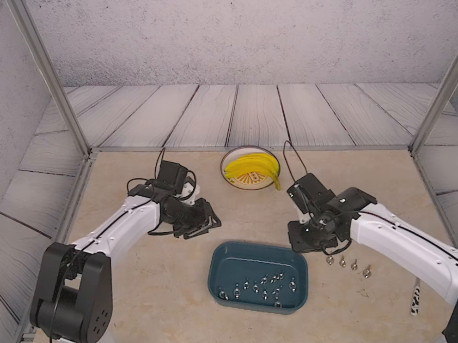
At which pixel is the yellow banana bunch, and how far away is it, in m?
(265, 164), 1.118 m
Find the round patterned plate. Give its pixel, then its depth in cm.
(247, 181), 113.4 cm
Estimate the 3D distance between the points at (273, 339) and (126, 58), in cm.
85.6
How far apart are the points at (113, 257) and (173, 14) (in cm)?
68.2
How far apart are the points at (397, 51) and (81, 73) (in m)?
0.927
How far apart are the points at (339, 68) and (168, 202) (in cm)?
68.3
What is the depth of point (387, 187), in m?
1.128
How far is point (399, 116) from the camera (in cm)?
117.5
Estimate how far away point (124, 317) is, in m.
0.867
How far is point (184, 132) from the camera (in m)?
1.223
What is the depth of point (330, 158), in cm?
121.3
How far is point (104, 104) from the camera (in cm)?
113.3
